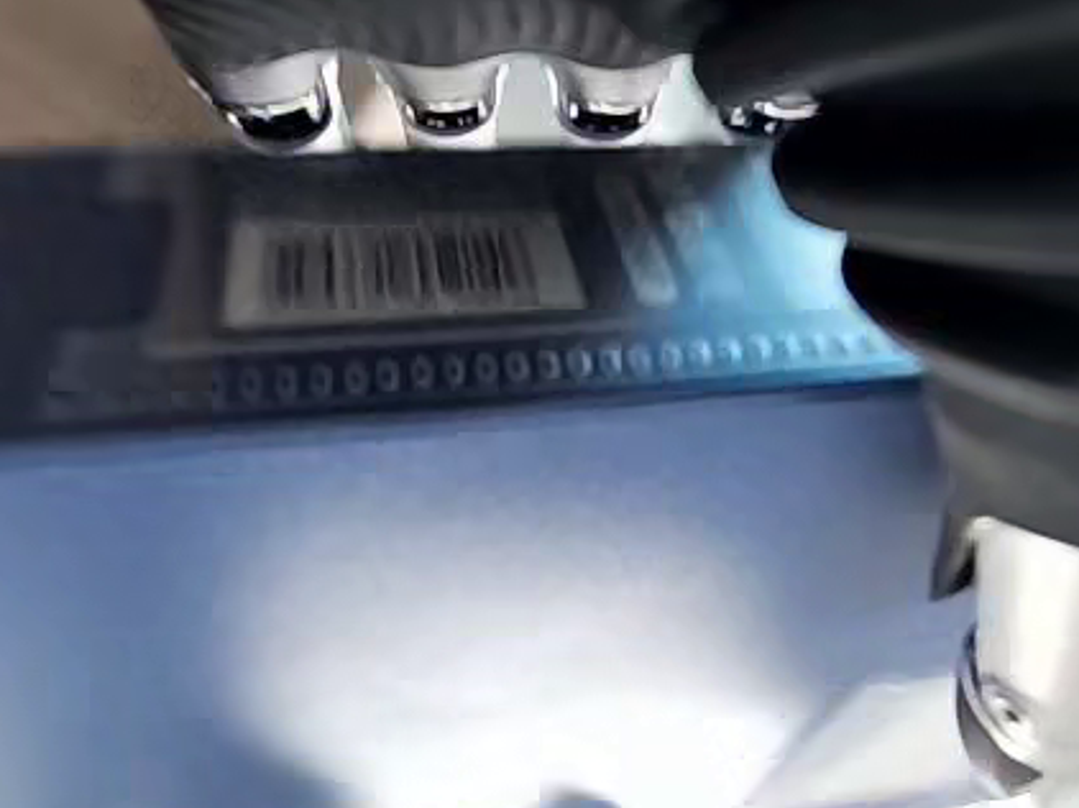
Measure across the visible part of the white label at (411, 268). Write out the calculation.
Physical size ≈ 3.9 cm
Endpoints: (227, 274), (575, 264)
Apparent size = √((575 - 227)² + (274 - 264)²) = 348 px
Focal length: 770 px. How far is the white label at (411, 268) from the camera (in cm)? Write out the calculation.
Distance = focal length · physical size / apparent size = 770 · 3.9 / 348 = 8.6 cm
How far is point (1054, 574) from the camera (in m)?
0.069
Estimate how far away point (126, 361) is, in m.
0.077
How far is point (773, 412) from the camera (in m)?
0.082
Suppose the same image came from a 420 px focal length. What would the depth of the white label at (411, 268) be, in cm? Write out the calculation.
Distance = focal length · physical size / apparent size = 420 · 3.9 / 348 = 4.7 cm
